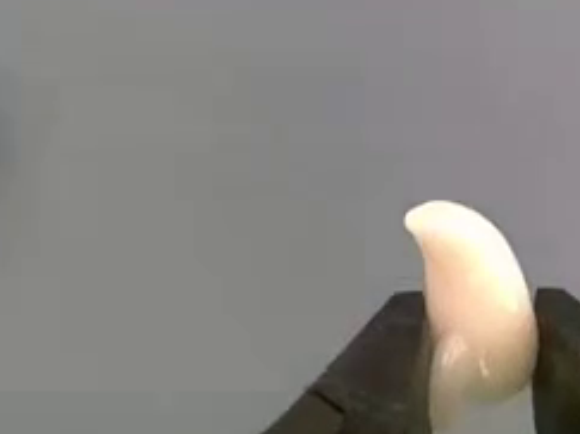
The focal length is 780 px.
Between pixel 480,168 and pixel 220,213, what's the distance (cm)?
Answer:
5.1 centimetres
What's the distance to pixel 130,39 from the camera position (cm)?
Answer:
14.5 centimetres
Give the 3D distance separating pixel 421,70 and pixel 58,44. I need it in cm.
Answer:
6.5 centimetres
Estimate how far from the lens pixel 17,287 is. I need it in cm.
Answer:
15.5 centimetres
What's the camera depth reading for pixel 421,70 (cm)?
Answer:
14.5 centimetres
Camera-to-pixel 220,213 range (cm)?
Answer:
15.1 centimetres
